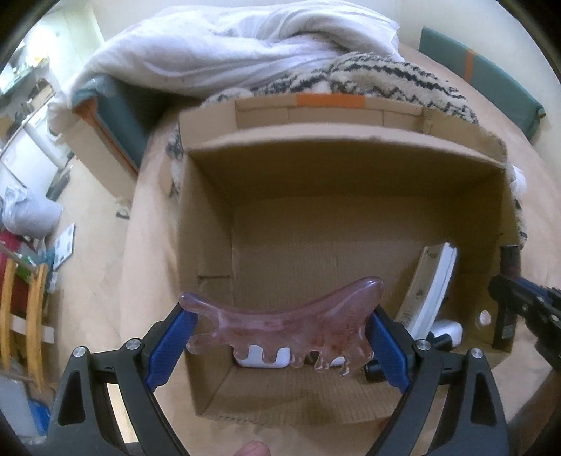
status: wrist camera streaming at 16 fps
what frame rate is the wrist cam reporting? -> The wrist camera is reporting 16 fps.
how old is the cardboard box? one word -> Unknown
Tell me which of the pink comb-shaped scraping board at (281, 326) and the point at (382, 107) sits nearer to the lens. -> pink comb-shaped scraping board at (281, 326)
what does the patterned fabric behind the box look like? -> mottled dark and light pattern
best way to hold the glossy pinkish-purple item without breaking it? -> gently, with light grip force
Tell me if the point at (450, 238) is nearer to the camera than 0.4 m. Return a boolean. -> True
